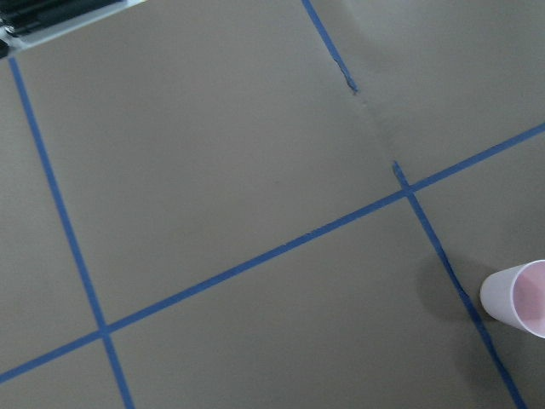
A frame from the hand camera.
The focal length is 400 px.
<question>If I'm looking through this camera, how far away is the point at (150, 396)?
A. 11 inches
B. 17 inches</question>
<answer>B.</answer>
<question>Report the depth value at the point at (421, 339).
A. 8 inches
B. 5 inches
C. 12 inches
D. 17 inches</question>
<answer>D.</answer>
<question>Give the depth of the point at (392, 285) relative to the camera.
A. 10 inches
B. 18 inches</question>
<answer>B.</answer>
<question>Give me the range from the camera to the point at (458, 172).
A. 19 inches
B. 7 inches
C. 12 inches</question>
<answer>A.</answer>
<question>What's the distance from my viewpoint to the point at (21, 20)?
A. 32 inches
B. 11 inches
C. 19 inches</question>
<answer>C.</answer>
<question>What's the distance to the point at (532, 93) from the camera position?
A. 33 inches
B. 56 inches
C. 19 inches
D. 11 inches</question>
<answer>C.</answer>
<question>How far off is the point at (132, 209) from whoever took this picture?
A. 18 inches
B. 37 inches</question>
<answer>A.</answer>
